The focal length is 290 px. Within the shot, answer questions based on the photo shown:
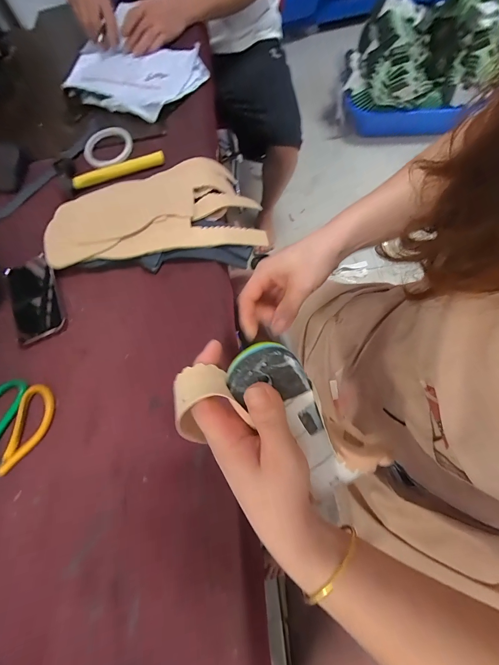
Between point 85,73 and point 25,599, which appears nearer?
point 25,599

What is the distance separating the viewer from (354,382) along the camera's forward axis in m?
0.416

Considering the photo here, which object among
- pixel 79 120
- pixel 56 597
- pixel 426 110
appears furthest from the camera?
pixel 426 110

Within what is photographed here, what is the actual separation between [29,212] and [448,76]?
1.577 meters

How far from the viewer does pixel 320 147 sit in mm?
1366

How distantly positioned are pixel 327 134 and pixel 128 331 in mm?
1463

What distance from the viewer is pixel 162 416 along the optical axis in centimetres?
38.8

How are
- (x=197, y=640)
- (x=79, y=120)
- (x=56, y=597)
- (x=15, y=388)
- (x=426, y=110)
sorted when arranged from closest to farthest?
(x=197, y=640) < (x=56, y=597) < (x=15, y=388) < (x=79, y=120) < (x=426, y=110)

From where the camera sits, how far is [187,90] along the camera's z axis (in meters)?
0.614

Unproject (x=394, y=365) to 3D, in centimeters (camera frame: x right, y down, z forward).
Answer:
(17.4, 3.9, 35.3)

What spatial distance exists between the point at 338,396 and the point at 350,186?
1.277 metres

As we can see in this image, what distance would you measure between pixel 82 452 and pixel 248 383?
300mm

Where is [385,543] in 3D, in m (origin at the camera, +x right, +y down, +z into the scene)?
(0.168, 0.261, 0.364)

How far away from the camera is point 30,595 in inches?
12.88

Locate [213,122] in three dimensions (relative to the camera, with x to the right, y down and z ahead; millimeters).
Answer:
(-87, -505, 707)

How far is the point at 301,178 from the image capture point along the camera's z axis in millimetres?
1325

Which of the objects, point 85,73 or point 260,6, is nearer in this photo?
point 85,73

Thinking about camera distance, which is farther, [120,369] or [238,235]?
[238,235]

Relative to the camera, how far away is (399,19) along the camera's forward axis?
1.189 metres

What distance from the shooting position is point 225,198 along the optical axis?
49.3 centimetres

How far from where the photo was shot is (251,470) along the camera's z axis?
0.617ft

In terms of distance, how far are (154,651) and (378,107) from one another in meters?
1.737

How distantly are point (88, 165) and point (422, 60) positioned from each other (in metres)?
1.464
